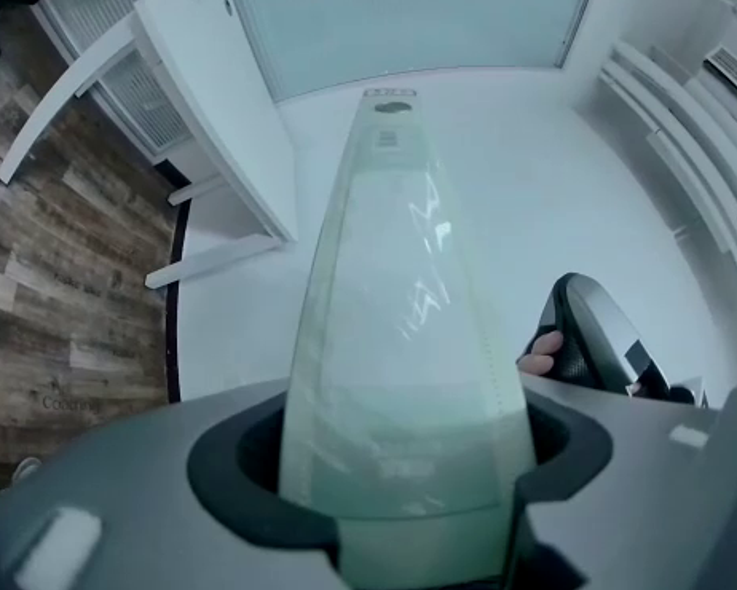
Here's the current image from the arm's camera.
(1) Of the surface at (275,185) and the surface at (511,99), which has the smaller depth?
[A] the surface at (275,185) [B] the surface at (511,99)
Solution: A
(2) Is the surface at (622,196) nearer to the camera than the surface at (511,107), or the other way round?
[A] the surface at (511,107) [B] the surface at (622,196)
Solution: B
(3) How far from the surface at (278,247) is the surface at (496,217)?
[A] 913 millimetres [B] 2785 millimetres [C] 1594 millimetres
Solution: A
